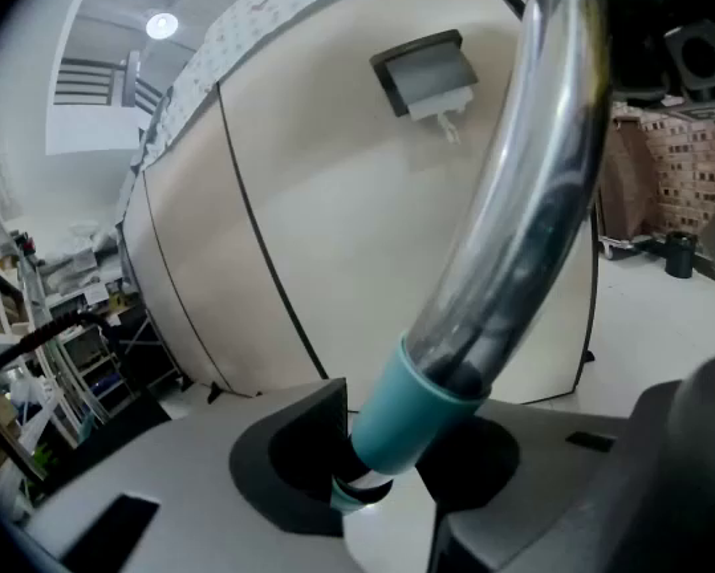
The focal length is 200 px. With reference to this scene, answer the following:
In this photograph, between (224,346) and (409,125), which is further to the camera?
(224,346)

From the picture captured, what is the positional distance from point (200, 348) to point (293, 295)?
1.112 meters

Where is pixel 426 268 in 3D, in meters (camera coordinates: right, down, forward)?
(0.167, -0.043, 0.467)

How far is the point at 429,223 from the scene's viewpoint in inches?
16.71

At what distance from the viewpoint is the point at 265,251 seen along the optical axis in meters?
0.635

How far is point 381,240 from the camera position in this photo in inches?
18.95

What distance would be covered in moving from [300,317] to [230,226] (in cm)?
42.4

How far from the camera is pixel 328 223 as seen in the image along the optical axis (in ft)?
1.685

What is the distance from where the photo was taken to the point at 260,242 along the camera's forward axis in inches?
24.75

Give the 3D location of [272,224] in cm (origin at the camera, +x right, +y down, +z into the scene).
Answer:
(-26.3, -18.7, 58.0)

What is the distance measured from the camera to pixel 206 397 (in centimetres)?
134.5

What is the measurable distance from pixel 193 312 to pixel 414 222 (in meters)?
1.326

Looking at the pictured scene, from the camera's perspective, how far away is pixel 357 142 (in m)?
0.408

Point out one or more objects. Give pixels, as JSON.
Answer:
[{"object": "teal collar", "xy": [406, 414]}]

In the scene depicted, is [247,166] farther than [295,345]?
No

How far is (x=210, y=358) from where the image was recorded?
3.919 ft

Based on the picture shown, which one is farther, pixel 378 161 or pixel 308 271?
pixel 308 271

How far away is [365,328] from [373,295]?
11.8 cm
